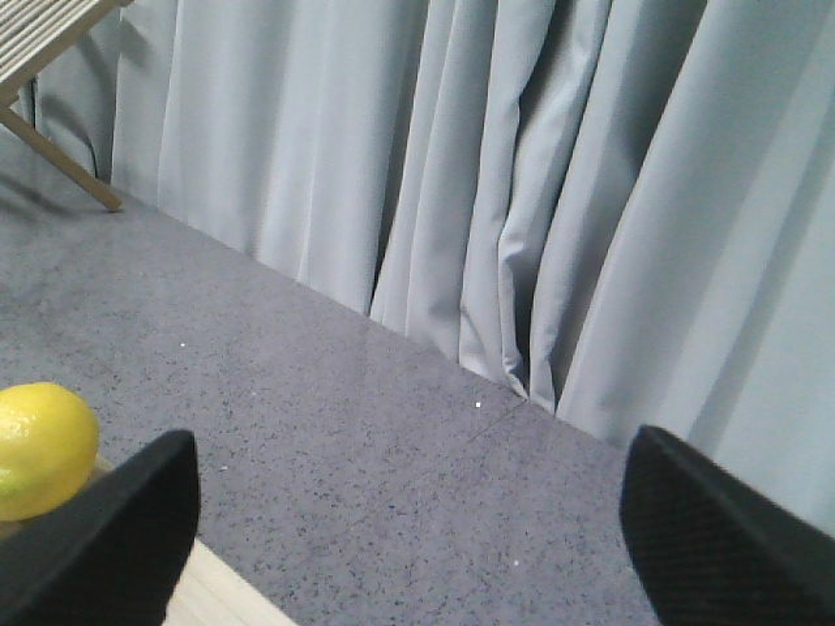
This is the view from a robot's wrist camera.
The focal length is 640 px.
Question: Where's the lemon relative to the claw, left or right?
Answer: left

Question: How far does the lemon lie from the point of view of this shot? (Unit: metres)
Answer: 0.317 m

